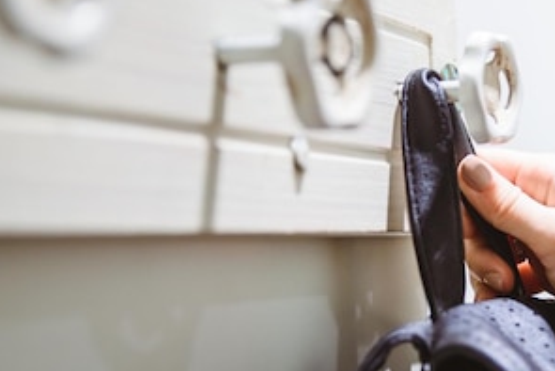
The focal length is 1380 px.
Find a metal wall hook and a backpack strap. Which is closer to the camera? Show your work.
Metal wall hook: pixel (320, 44), depth: about 62.9 cm
Backpack strap: pixel (439, 189), depth: about 71.2 cm
Depths: 62.9 < 71.2
Closer to the camera: metal wall hook
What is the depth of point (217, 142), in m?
0.62
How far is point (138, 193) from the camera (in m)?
0.58
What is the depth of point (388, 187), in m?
0.73
